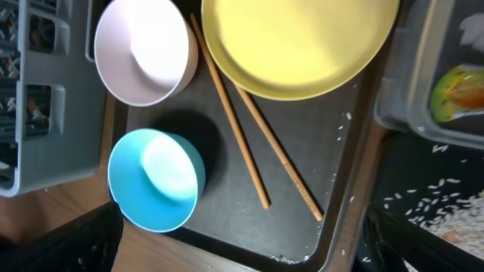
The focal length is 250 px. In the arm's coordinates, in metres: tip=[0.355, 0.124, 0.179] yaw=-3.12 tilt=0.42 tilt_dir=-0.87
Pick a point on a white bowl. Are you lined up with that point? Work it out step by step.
White bowl: at (145, 41)
Going straight down, the gripper lands at: (286, 149)
Offset right in the image ~ -0.174 m
Offset up in the image ~ 0.129 m
Image right, in the arm's axes = (cos(yaw), sin(yaw)) = (cos(-3.12), sin(-3.12)) = (-1.000, -0.022)
Image up, in the arm's axes = (-sin(yaw), cos(yaw)) = (0.022, -1.000)
Move = offset right * image right + offset up * image up = -0.174 * (-1.000, -0.022) + 0.129 * (0.022, -1.000) = (0.177, -0.125) m
New position = tip + move = (0.355, 0.124) + (0.177, -0.125) = (0.532, -0.001) m
Distance to move = sqrt(0.177**2 + (-0.125)**2) = 0.217 m
Lined up (within 0.02 m)? 0.217 >= 0.02, so no
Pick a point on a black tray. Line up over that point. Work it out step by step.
Black tray: at (274, 240)
Going straight down, the gripper lands at: (286, 149)
Offset right in the image ~ -0.010 m
Offset up in the image ~ -0.109 m
Image right, in the arm's axes = (cos(yaw), sin(yaw)) = (cos(-3.12), sin(-3.12)) = (-1.000, -0.022)
Image up, in the arm's axes = (-sin(yaw), cos(yaw)) = (0.022, -1.000)
Move = offset right * image right + offset up * image up = -0.010 * (-1.000, -0.022) + (-0.109) * (0.022, -1.000) = (0.008, 0.109) m
New position = tip + move = (0.355, 0.124) + (0.008, 0.109) = (0.363, 0.233) m
Distance to move = sqrt(0.008**2 + 0.109**2) = 0.109 m
Lined up to begin with (within 0.02 m)? 0.109 >= 0.02, so no
